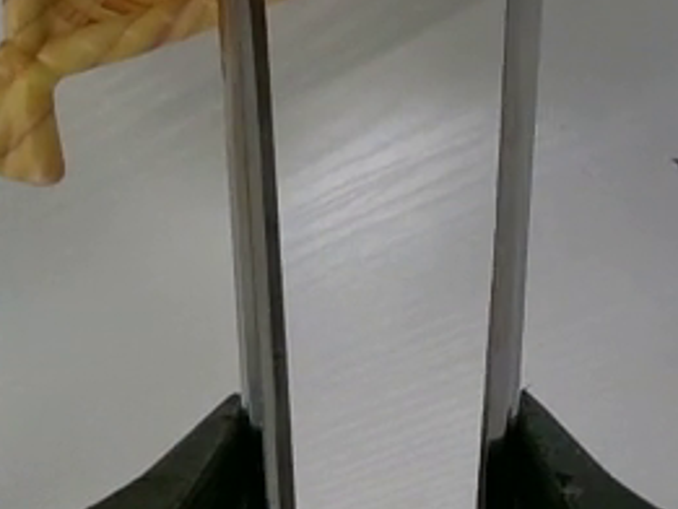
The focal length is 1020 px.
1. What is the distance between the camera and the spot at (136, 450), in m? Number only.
0.279
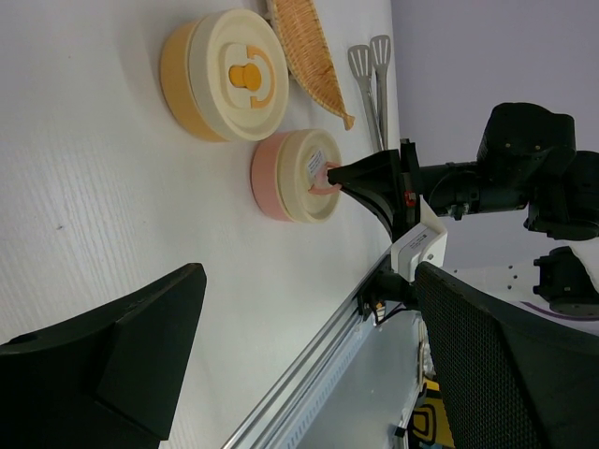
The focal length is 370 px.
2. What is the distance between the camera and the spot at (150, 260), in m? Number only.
0.329
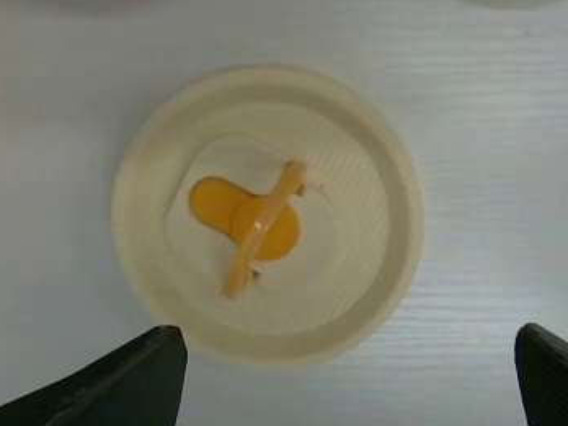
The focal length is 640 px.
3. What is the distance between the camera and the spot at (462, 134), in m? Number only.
0.240
